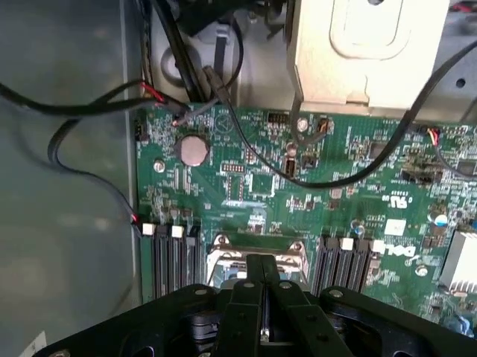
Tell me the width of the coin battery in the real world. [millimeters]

22

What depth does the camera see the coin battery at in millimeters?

196

